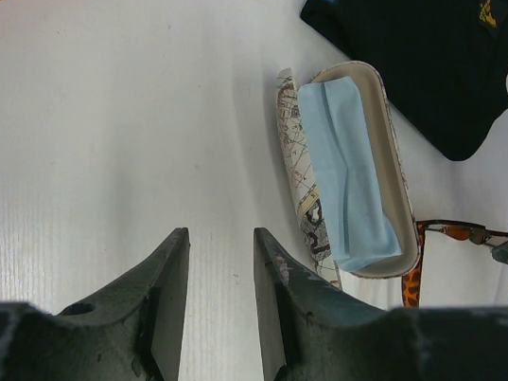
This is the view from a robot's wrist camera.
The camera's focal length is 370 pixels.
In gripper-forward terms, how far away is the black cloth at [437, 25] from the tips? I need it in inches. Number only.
9.3
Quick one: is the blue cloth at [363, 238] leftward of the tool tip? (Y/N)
N.
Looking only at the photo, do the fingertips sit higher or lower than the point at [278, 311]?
Higher.
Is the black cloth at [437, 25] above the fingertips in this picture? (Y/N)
Y.
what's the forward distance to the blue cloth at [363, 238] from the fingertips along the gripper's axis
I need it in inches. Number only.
2.4
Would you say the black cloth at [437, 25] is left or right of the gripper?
right
